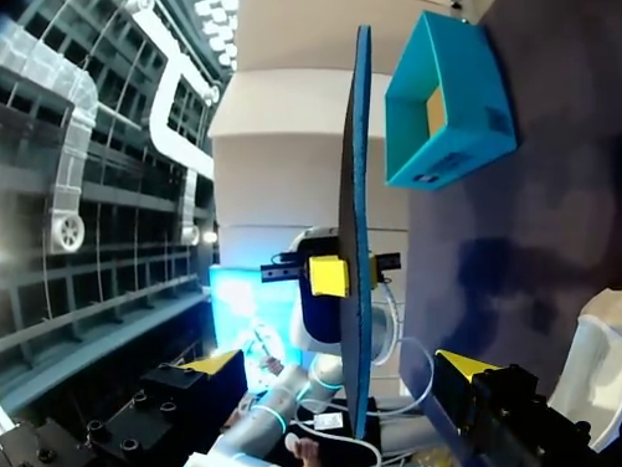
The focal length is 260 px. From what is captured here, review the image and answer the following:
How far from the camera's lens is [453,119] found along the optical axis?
0.312 metres

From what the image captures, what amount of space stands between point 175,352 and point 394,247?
6.127 metres

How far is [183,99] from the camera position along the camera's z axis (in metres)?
5.110

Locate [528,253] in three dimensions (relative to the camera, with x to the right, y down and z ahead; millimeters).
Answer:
(324, 22, 293)

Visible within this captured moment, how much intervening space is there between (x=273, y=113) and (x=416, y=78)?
1.288m

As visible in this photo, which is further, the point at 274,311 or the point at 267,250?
the point at 267,250

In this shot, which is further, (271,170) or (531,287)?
(271,170)

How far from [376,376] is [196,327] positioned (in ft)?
19.778

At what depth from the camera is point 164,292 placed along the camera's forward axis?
19.228ft

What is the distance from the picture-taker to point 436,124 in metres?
0.630

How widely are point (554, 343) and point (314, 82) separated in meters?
2.084

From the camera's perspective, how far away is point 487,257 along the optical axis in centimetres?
40.7

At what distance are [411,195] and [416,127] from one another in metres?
0.255

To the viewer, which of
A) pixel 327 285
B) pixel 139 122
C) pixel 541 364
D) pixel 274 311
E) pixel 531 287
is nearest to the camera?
pixel 327 285

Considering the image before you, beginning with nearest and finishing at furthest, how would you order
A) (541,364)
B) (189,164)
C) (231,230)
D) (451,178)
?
(541,364) → (451,178) → (231,230) → (189,164)

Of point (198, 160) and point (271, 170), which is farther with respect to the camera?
point (198, 160)

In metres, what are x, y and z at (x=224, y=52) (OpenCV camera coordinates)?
(-2.184, -4.346, 4.925)

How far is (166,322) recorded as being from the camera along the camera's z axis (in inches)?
203.92

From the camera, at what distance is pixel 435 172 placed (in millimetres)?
508

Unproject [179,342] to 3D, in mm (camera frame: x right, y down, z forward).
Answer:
(-3434, 2636, 5646)

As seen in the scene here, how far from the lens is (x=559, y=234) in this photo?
227mm

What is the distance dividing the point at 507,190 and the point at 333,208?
1550 mm

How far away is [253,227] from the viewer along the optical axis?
1.981 meters
